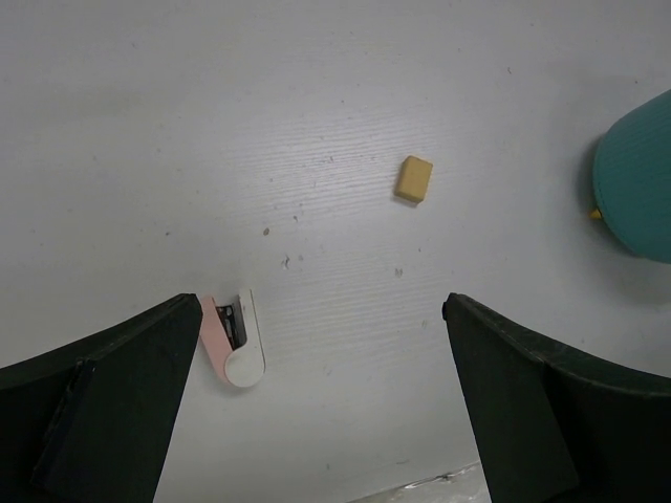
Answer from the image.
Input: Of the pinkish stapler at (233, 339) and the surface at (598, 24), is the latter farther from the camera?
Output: yes
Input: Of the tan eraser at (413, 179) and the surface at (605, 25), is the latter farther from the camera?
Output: yes
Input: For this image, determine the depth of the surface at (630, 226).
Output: 33.5 cm
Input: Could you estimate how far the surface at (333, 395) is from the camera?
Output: 30.5 cm
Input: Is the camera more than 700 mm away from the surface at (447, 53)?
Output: no
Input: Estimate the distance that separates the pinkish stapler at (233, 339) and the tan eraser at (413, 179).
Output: 18.3 cm
